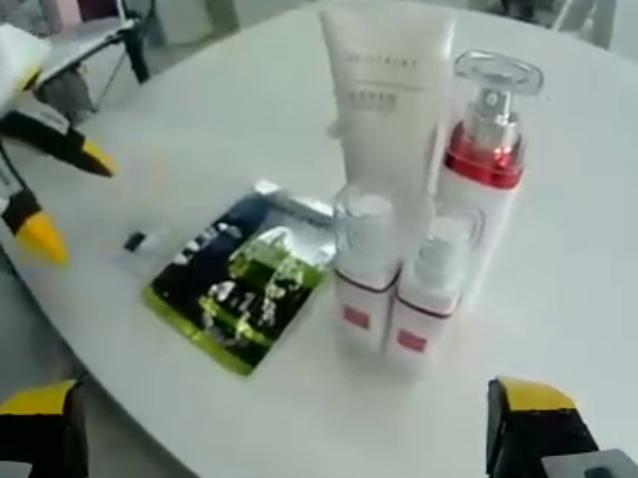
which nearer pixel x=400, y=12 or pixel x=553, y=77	pixel x=400, y=12
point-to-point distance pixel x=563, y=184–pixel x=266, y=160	324 millimeters
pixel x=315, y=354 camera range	224 millimeters
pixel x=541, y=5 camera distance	2257 millimeters
